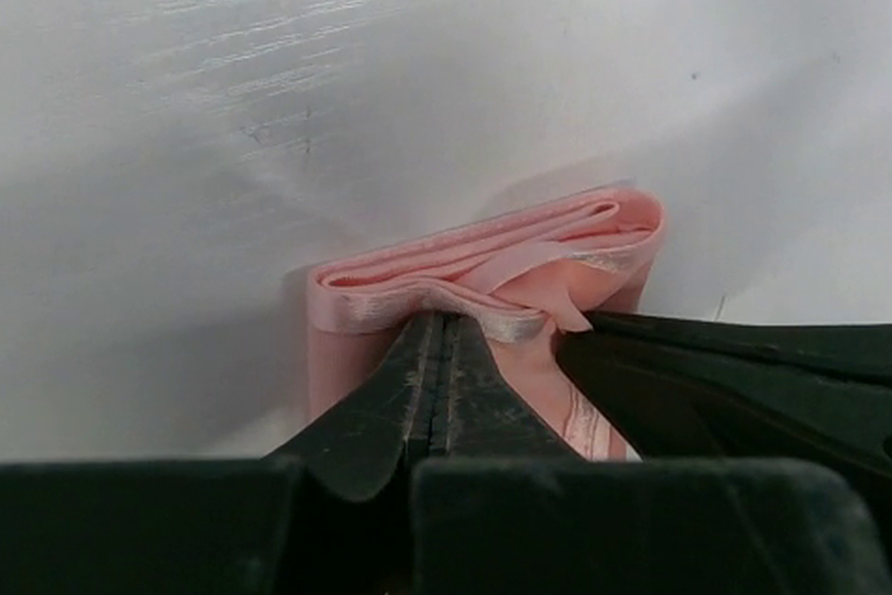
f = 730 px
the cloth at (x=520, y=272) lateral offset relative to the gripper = 0.016 metres to the right
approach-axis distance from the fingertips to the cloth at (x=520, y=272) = 0.012 metres
